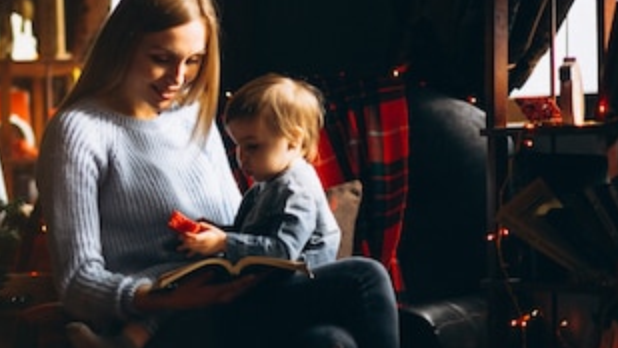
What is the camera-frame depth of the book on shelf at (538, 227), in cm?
361.9
